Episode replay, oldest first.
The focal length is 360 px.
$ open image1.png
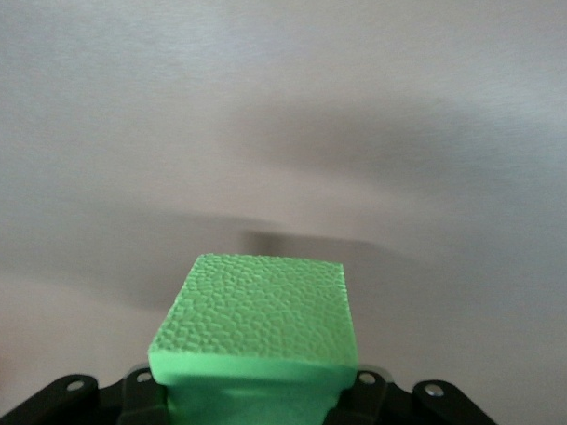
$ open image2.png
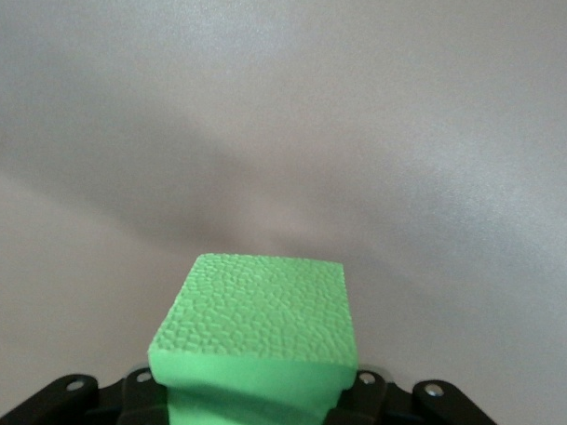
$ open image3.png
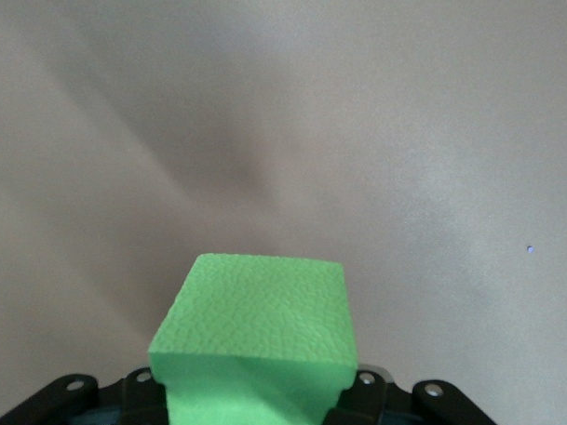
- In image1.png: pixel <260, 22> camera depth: 7 in
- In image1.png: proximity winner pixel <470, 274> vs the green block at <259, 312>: the green block at <259, 312>
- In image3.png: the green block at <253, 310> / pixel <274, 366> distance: 1 in
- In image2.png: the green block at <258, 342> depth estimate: 4 in
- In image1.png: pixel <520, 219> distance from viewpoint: 8 in
